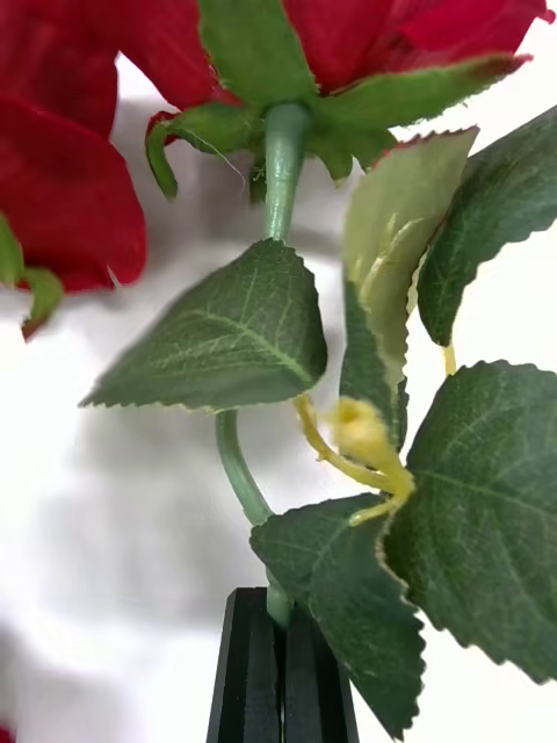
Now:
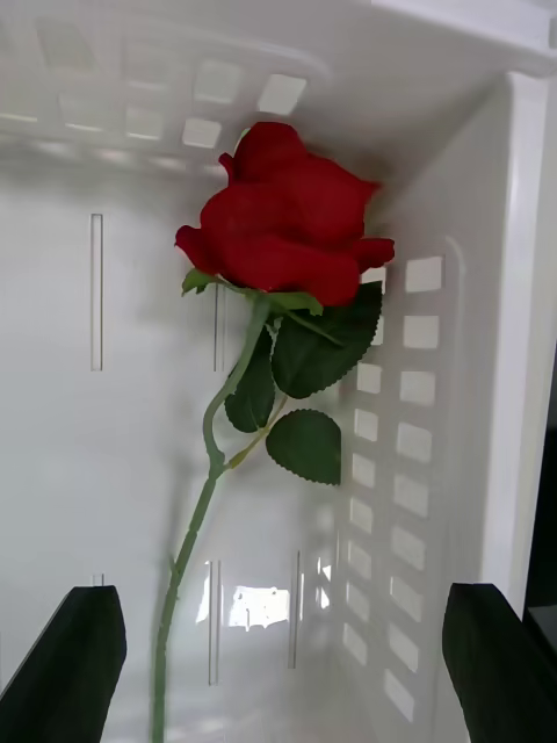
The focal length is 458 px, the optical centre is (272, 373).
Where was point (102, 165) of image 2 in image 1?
out of view
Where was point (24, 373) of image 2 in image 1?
out of view
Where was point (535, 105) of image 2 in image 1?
out of view
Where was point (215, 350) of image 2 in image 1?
out of view
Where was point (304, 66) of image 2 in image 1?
out of view
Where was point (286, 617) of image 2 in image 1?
out of view
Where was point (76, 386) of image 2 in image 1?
out of view
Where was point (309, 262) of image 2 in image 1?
out of view
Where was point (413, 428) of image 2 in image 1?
out of view
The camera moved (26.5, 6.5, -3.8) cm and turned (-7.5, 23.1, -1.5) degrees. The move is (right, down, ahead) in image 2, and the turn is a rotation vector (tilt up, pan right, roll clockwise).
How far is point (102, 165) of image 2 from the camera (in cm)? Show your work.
Match in image 1: out of view, so can't triangulate
Depth by eye ≈ 21.1 cm
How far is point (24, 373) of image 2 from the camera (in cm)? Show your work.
Match in image 1: out of view, so can't triangulate
Depth by eye ≈ 21.2 cm
